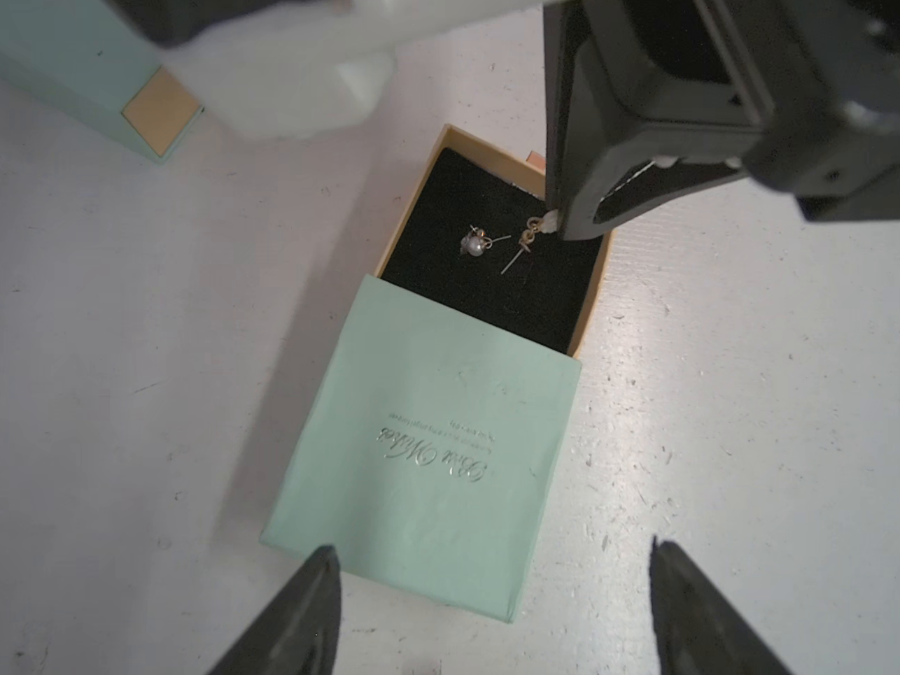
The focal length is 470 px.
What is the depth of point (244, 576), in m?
0.17
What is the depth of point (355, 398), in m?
0.16
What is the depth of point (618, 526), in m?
0.20
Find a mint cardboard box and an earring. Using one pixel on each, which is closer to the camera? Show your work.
Mint cardboard box: at (418, 475), depth: about 16.0 cm
Earring: at (479, 243), depth: about 20.9 cm
Depths: 16.0 < 20.9
Answer: mint cardboard box
